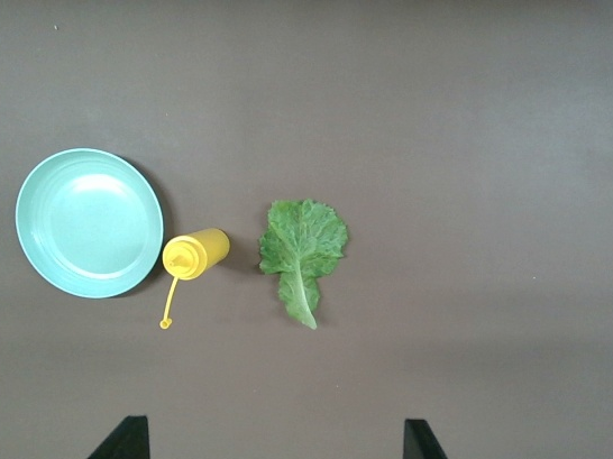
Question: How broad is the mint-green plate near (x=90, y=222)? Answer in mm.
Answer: 199

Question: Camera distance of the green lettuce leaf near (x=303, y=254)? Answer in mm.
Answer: 576

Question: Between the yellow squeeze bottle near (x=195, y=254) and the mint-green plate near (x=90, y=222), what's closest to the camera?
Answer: yellow squeeze bottle

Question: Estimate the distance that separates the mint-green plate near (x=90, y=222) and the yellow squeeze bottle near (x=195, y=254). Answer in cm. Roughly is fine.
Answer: 23

